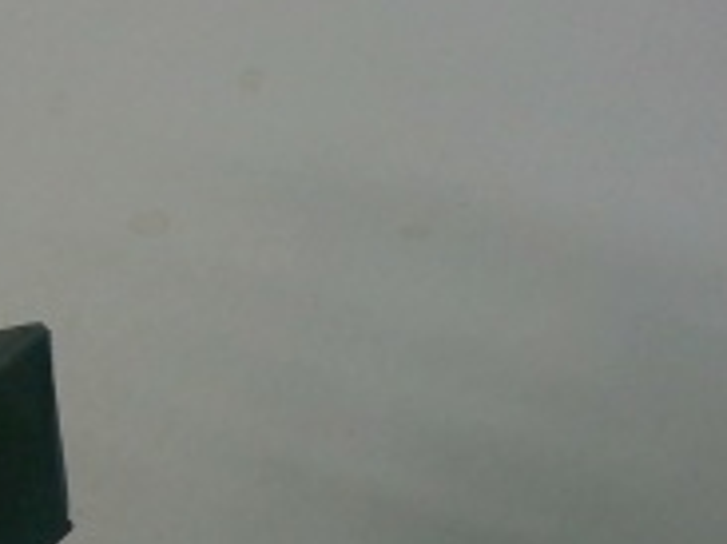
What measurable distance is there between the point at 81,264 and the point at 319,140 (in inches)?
2.32

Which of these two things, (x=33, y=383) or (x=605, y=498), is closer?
(x=33, y=383)

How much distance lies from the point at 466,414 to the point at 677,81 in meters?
0.09

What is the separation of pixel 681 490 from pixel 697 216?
2.25 inches

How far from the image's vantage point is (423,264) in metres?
0.18

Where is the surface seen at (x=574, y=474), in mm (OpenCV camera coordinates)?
(38, 36, 153)

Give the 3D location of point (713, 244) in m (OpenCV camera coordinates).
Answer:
(0.070, -0.006, 0.170)

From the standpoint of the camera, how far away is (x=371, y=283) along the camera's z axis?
0.18m

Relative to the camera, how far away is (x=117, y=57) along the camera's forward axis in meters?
0.22

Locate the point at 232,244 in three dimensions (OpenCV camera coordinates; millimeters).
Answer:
(-28, -6, 187)

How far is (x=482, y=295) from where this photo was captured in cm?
17.3

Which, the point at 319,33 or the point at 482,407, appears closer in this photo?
the point at 482,407

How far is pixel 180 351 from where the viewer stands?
176 mm

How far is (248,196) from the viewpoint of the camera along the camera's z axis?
193 mm

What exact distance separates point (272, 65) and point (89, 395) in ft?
0.29

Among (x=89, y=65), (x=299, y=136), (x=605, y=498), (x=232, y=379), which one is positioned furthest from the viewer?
(x=89, y=65)

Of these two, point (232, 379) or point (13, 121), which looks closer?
point (232, 379)

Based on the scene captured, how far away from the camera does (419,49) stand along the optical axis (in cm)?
20.6

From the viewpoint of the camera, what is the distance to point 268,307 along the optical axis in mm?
178

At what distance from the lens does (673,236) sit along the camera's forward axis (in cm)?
17.3

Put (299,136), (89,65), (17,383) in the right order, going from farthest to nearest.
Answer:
1. (89,65)
2. (299,136)
3. (17,383)

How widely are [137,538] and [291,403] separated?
1.47 inches

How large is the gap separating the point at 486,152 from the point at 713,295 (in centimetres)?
5.6
